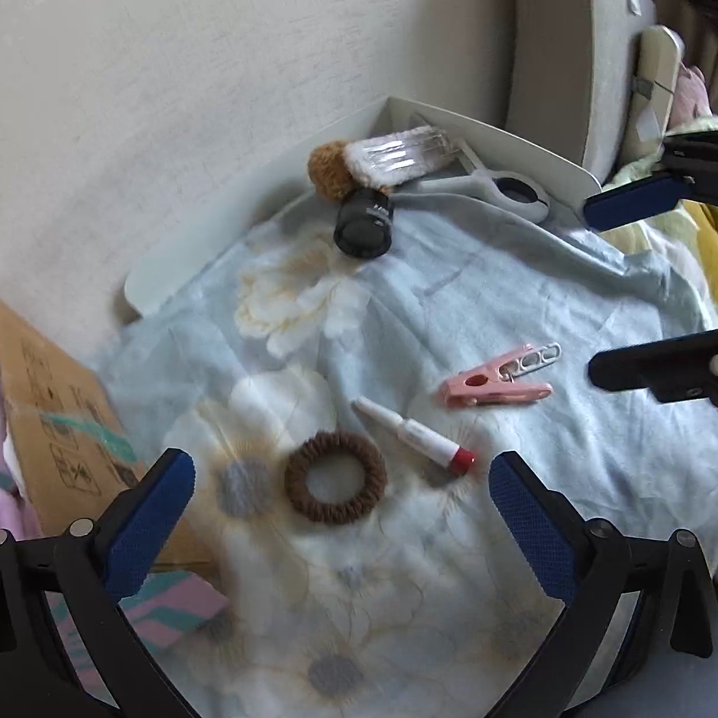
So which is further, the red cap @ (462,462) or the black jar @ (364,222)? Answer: the black jar
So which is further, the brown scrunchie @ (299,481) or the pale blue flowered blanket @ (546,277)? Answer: the pale blue flowered blanket
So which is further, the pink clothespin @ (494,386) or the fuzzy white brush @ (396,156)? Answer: the fuzzy white brush
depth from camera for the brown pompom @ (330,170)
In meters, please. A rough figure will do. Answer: 0.23 m
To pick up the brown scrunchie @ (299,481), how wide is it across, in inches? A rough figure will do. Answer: 2 in
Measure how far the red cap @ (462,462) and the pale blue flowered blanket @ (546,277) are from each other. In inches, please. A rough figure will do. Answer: 6 in
